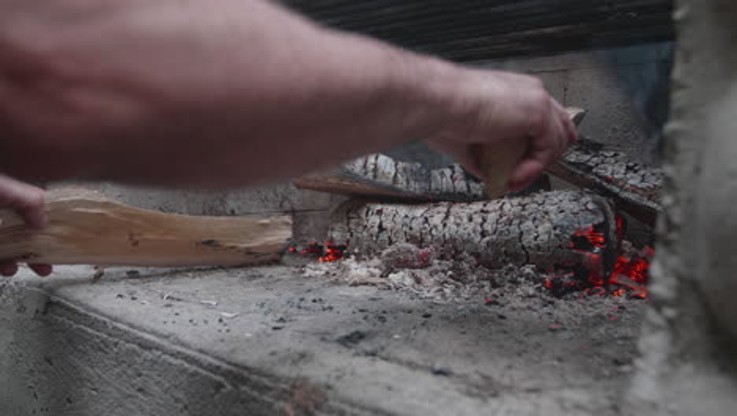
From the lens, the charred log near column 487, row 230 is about 63.5 centimeters away.
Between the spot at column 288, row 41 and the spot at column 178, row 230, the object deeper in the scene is the spot at column 178, row 230.
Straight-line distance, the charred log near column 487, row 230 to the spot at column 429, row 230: 7.4 centimeters.
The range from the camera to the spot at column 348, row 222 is 78.1 centimeters.
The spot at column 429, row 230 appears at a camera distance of 68.2 centimeters.
